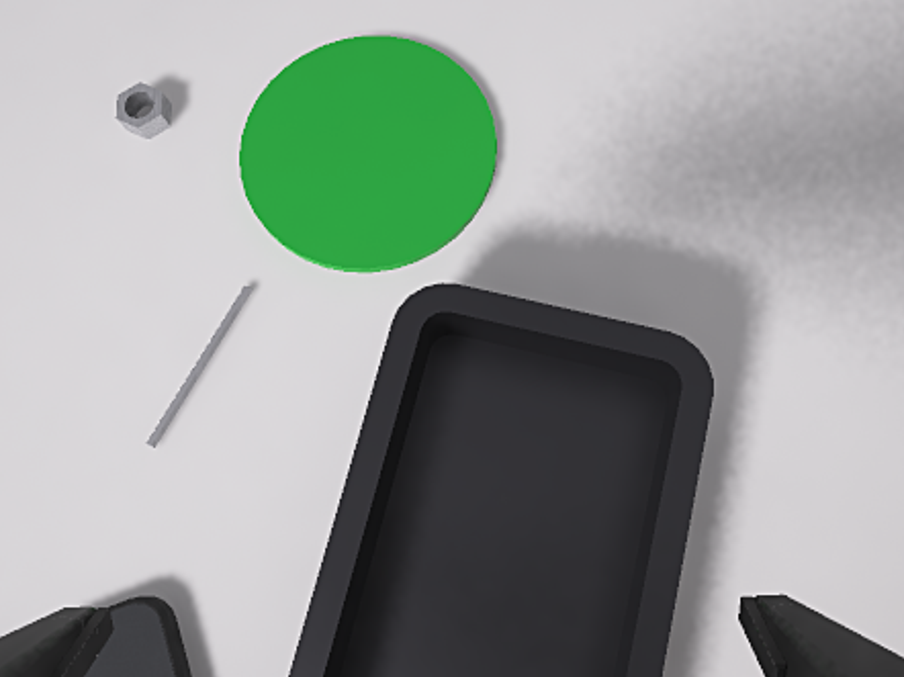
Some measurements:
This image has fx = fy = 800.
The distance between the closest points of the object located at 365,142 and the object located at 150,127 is 0.028 m.
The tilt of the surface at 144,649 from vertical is 90°.
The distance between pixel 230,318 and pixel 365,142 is 0.077 m.
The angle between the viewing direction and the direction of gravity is 16°.
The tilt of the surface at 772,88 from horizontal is 0°.
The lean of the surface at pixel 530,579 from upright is 90°.
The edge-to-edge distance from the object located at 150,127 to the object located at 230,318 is 0.069 m.
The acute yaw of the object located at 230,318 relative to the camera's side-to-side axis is 62°.
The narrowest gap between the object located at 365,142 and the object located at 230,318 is 0.018 m.
